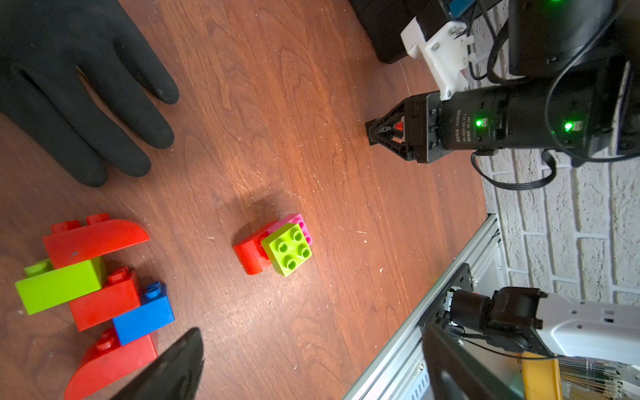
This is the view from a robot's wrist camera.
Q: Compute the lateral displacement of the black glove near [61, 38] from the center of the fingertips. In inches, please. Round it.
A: left by 6 inches
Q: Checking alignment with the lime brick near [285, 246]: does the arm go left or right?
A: left
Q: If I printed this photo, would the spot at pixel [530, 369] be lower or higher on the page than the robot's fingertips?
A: lower
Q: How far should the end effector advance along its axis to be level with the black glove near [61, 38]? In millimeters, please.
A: 105 millimeters
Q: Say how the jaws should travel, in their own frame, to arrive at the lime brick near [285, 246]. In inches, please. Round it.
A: left by 1 inch, then down by 1 inch, then forward by 4 inches
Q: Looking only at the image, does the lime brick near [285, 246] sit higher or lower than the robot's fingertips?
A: higher
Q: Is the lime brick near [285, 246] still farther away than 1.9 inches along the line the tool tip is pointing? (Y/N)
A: Y
